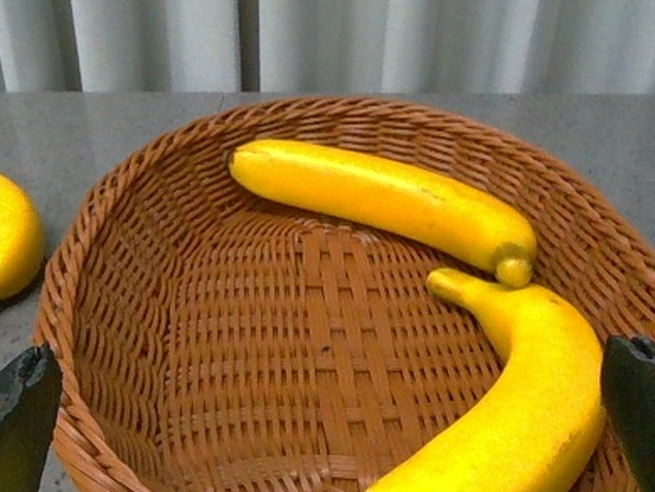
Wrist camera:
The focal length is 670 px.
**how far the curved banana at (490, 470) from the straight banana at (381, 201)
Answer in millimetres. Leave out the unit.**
185

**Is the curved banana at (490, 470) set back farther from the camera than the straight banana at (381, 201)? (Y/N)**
N

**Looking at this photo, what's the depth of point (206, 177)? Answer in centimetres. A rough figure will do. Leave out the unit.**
40

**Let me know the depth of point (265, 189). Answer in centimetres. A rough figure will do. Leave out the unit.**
40

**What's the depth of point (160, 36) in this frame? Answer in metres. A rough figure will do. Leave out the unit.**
0.64

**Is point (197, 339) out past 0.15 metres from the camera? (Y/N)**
Y

